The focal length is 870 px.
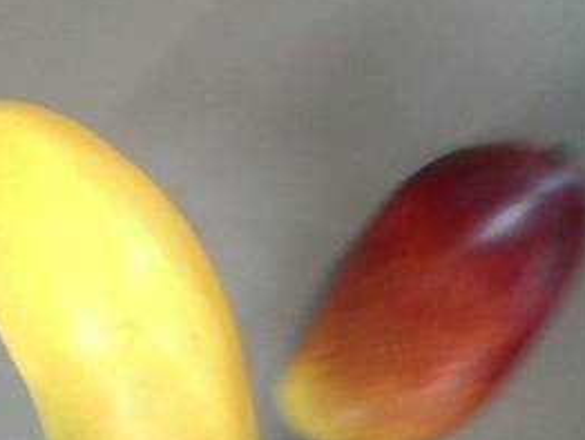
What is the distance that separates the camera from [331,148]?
1.060 ft

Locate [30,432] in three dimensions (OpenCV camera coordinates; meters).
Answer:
(-0.103, 0.084, 0.330)

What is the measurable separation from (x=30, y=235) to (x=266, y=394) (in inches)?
7.82

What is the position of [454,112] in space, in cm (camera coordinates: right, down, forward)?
(5.8, -3.8, 32.0)

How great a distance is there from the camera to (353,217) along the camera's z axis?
322 mm

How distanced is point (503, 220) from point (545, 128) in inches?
2.66

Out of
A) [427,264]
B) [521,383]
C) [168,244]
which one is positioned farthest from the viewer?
[521,383]

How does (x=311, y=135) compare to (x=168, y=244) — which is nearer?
(x=168, y=244)

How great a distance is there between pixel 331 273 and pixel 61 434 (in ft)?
0.625

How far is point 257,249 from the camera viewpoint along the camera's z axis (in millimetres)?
325

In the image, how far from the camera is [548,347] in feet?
1.039

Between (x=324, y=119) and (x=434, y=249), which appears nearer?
(x=434, y=249)

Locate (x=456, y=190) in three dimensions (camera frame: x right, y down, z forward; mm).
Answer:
(49, -9, 270)

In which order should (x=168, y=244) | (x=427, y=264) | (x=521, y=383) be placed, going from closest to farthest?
(x=168, y=244)
(x=427, y=264)
(x=521, y=383)

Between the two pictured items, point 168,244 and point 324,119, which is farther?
point 324,119

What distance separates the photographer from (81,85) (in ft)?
1.084

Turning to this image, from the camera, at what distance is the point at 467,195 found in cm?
26.8

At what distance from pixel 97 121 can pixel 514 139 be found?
0.155 m

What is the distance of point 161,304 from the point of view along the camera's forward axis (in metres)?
0.139

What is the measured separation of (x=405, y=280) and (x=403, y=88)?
87 millimetres

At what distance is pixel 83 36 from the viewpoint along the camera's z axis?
33.1cm

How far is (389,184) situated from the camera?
0.321m

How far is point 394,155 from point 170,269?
0.625ft
